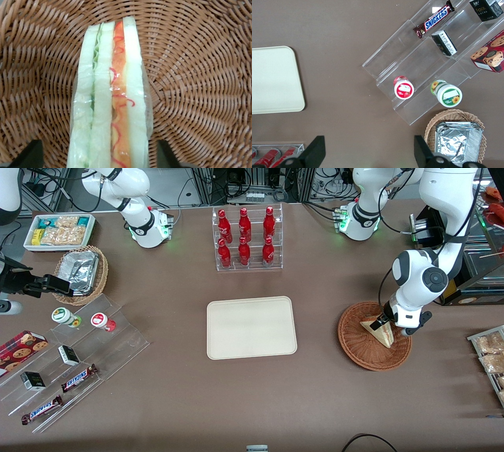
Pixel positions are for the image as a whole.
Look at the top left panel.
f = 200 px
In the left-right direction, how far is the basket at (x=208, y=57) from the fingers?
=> 107 millimeters to the right, approximately.
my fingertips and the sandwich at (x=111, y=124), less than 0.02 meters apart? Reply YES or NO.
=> NO
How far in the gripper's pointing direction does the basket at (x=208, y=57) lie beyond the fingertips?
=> That'd be 52 millimeters.
